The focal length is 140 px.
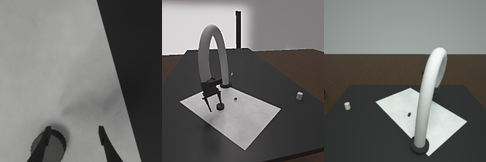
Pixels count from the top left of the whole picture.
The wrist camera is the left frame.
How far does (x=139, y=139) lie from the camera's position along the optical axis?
193mm

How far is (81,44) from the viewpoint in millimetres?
201

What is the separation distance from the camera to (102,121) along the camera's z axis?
19.6 centimetres

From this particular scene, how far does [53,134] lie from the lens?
7.19 inches

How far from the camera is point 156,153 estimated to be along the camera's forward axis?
19.2 centimetres

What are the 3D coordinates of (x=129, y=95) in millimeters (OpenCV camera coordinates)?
(67, 20, 196)

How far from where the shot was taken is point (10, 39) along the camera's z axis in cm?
20.8

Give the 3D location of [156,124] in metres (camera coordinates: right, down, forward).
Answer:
(0.103, 0.059, 0.193)

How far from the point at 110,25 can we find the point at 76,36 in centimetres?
5.1

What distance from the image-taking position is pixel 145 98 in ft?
0.64

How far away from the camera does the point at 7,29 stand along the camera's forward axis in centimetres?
20.8

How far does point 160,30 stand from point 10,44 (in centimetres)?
21.6

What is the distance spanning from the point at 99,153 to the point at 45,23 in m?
0.20

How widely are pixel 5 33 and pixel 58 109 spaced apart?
0.14 metres
